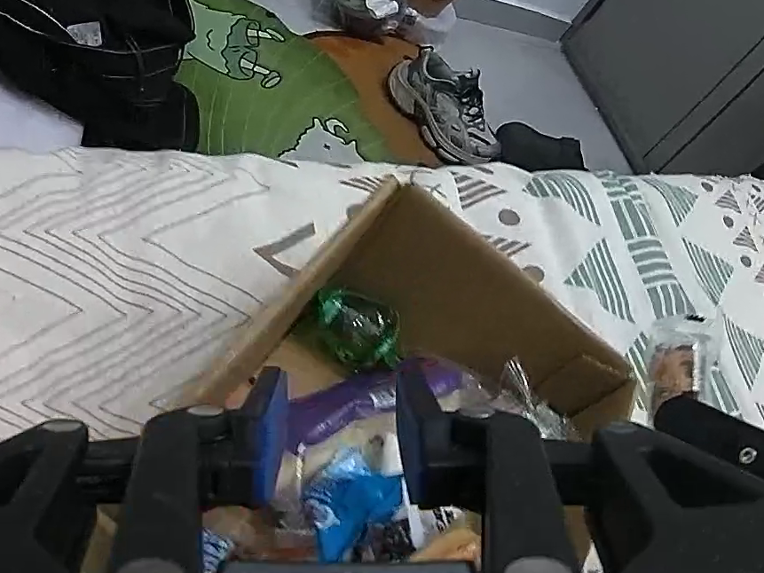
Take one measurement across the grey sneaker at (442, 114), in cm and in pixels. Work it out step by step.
Physical span ≈ 13.9 cm
Opposite edges: (421, 132), (478, 85)
Apparent span = √((478 - 421)² + (132 - 85)²) = 74 px
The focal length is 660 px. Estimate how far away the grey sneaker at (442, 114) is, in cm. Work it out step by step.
Distance from the camera = focal length × physical span / apparent span = 660 × 13.9 / 74 = 124.0 cm
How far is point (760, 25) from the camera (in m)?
1.217
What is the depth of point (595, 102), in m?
1.650
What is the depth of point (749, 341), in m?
0.509
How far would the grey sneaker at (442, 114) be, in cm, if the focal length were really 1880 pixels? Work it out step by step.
Distance from the camera = focal length × physical span / apparent span = 1880 × 13.9 / 74 = 353.1 cm
